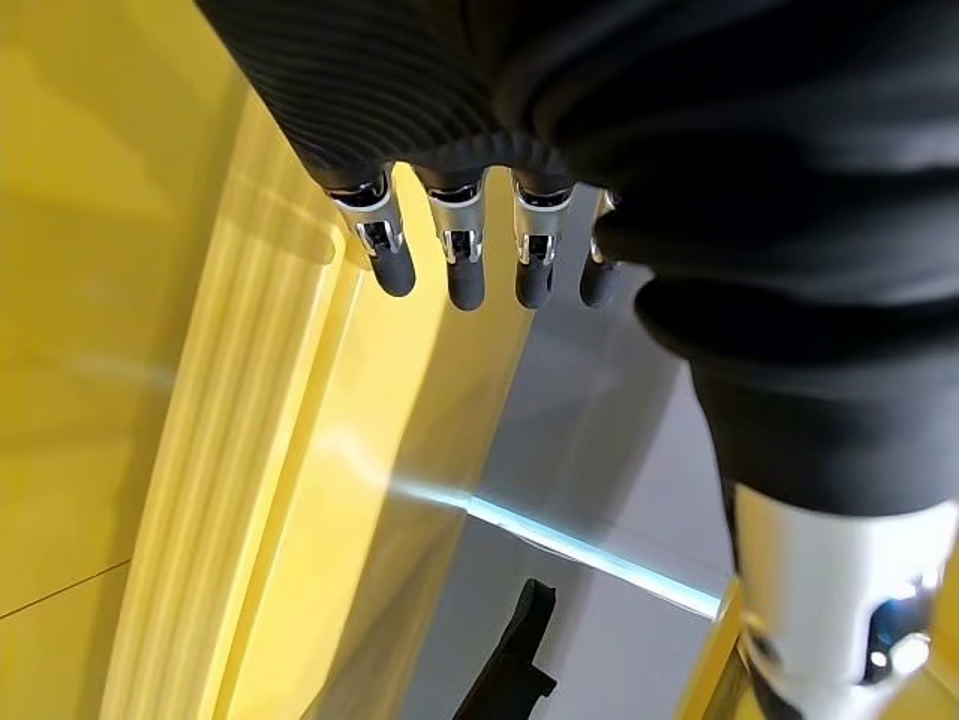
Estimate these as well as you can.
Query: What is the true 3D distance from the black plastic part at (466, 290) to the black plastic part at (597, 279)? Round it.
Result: 5 cm
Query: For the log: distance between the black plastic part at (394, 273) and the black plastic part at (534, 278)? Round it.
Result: 5 cm
